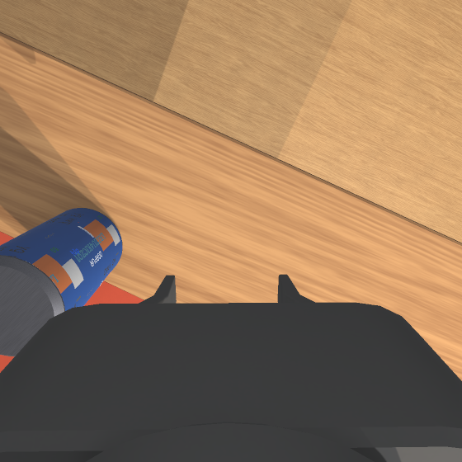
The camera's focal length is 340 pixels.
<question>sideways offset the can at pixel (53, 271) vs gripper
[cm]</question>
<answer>10.1 left</answer>
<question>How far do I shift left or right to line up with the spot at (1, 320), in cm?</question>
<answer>12.9 left</answer>
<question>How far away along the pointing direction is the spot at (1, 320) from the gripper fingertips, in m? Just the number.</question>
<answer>0.028</answer>
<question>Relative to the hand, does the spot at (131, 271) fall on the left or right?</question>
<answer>left</answer>
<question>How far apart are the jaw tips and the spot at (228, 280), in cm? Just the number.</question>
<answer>16.5</answer>
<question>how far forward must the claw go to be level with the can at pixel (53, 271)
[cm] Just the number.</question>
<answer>4.0</answer>
